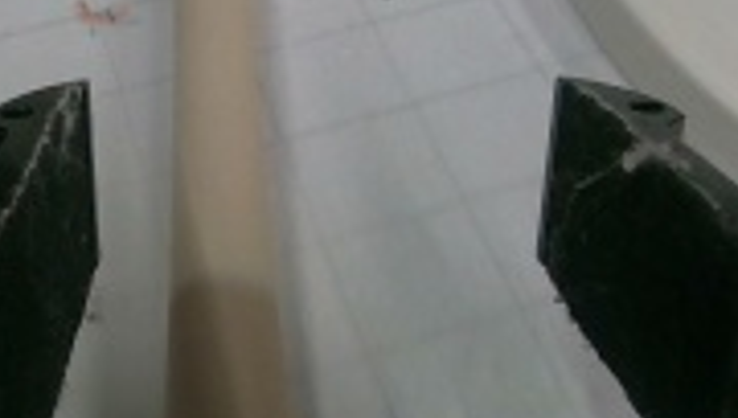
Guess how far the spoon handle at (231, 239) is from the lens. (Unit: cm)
13.2 cm
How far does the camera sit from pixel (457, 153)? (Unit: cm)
15.2 cm
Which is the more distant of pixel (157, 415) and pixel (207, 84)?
Pixel (207, 84)
